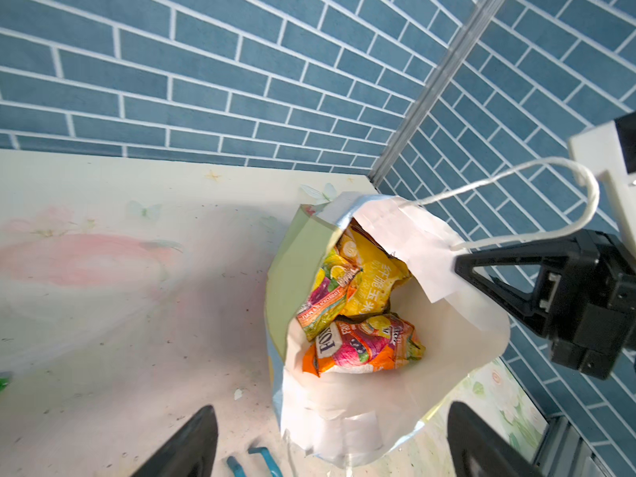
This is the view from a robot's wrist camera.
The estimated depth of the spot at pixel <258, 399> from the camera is 0.31 m.
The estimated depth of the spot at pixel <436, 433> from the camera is 0.38 m.
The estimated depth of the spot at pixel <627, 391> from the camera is 0.45 m.
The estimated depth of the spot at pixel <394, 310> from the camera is 0.38 m.
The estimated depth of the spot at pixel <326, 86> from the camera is 0.56 m.
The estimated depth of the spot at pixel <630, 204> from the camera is 0.14 m.
